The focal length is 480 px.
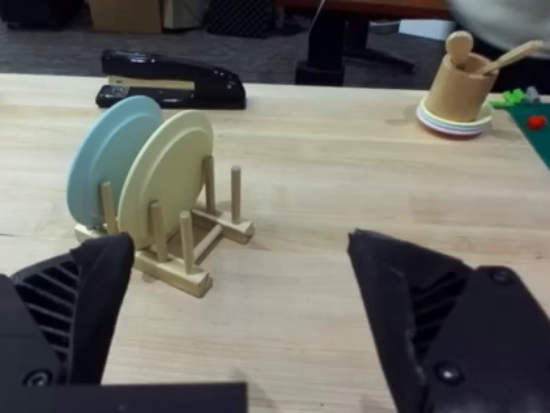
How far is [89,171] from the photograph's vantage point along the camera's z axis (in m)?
0.332

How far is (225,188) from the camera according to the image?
0.465m

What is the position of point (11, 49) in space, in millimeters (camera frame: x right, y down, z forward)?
(-1651, -988, 2870)

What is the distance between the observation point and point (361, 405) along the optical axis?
0.303 m

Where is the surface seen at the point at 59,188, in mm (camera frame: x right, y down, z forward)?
(-210, -17, 451)

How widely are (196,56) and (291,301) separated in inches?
107.84

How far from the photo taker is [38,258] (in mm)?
380

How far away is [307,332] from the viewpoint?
34.3 centimetres

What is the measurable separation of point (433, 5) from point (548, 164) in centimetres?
88.4

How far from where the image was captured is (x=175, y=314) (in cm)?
34.7

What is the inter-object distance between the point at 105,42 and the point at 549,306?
3.148 metres

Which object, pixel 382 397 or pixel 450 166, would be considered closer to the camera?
pixel 382 397

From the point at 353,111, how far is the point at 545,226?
9.78 inches

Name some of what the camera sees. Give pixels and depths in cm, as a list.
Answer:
- pale wooden dish rack [194,256]: 35.0 cm
- pale blue plate [105,156]: 33.8 cm
- cream plate [170,162]: 33.1 cm

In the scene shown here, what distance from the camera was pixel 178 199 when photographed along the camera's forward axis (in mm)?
367

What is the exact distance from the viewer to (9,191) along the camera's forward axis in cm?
44.4

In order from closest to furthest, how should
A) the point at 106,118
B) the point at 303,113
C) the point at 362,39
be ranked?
the point at 106,118
the point at 303,113
the point at 362,39

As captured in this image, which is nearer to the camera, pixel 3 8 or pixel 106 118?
pixel 106 118
